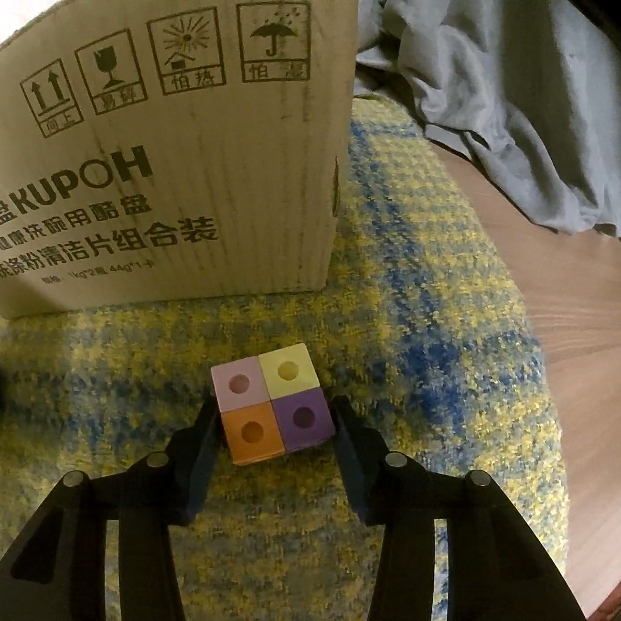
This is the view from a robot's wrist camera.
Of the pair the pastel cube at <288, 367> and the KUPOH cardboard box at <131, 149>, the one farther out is the pastel cube.
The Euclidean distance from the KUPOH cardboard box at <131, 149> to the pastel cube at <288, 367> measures 4 inches.
